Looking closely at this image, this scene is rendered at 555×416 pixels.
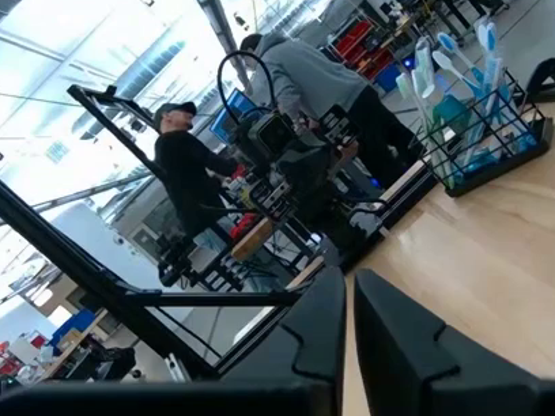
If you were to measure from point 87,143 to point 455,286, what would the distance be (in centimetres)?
564.7

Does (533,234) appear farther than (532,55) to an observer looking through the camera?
No

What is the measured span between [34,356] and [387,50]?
509.4cm

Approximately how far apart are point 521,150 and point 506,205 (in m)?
0.093

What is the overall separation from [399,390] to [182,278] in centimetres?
211.3

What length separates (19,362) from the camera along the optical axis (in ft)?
13.956

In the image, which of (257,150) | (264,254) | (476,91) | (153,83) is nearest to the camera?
(476,91)

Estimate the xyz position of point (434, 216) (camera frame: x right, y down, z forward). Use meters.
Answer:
(0.235, 0.013, 0.646)

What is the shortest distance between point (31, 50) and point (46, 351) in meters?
2.760

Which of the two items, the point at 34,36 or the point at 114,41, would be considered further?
the point at 114,41

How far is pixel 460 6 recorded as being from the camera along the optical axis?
17.693 ft

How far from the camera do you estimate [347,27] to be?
212.95 inches

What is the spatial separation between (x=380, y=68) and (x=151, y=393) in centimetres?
588.1

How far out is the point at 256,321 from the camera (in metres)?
0.876

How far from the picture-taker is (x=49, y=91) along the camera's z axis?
15.129 ft

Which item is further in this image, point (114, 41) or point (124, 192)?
point (124, 192)

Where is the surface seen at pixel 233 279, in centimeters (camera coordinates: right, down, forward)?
(-21.0, 34.7, 217.2)

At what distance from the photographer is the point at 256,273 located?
217.2 centimetres

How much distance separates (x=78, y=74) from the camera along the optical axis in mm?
4715

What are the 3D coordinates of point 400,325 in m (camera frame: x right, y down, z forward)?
(0.021, 0.020, 0.074)

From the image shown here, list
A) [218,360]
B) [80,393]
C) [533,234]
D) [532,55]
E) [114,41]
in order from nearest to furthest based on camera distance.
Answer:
1. [80,393]
2. [533,234]
3. [218,360]
4. [532,55]
5. [114,41]

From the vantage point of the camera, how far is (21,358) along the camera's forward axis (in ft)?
14.046

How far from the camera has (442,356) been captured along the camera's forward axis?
6.2 cm
